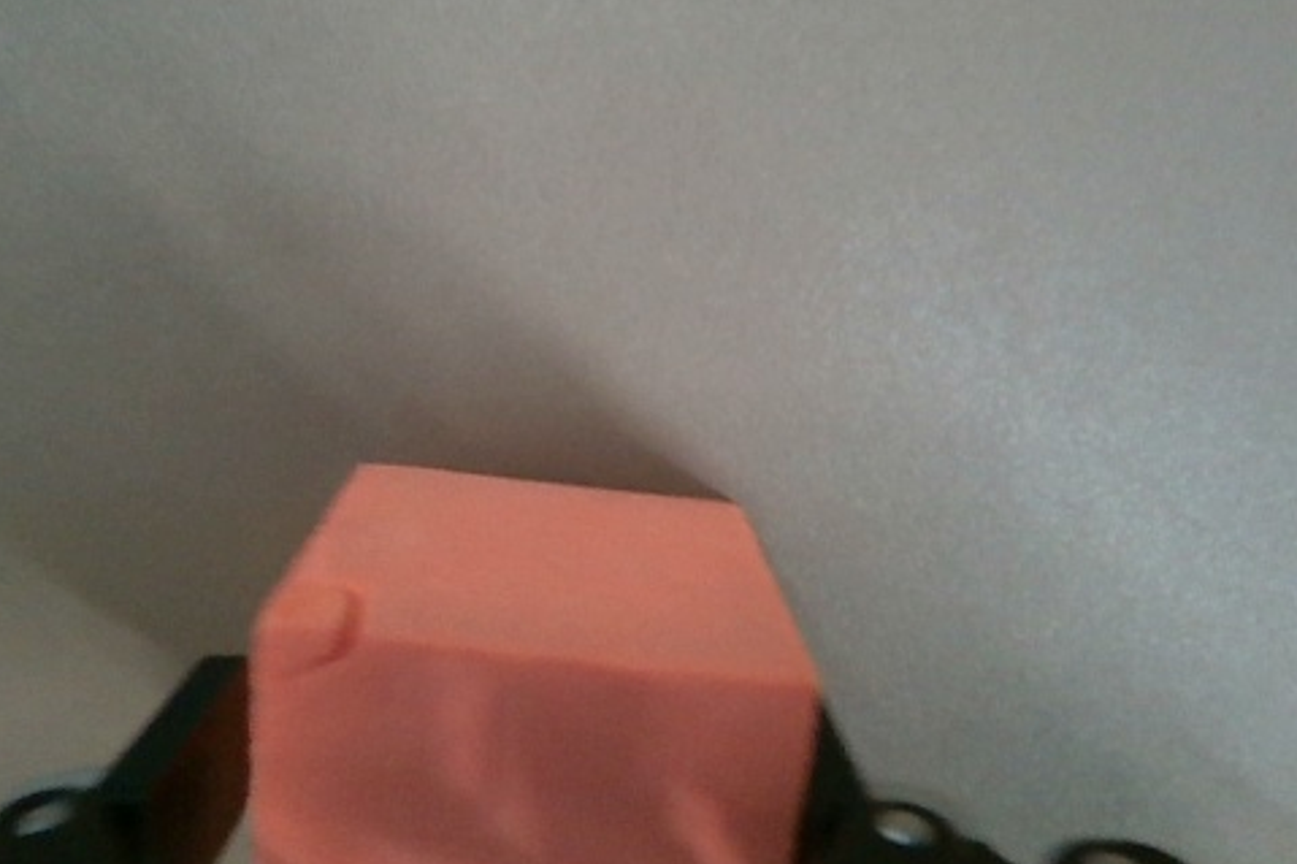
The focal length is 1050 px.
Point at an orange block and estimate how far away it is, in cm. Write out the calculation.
Pixel: (537, 692)
Endpoints: (251, 719), (812, 728)
Span in pixels = sqrt((812 - 251)**2 + (728 - 719)**2) = 561 px
Actual span ~ 6.0 cm
Distance = focal length * actual span / span in pixels = 1050 * 6.0 / 561 = 11.2 cm
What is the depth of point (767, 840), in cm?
11.4
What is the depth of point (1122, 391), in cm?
16.8
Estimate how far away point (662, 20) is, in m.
0.16
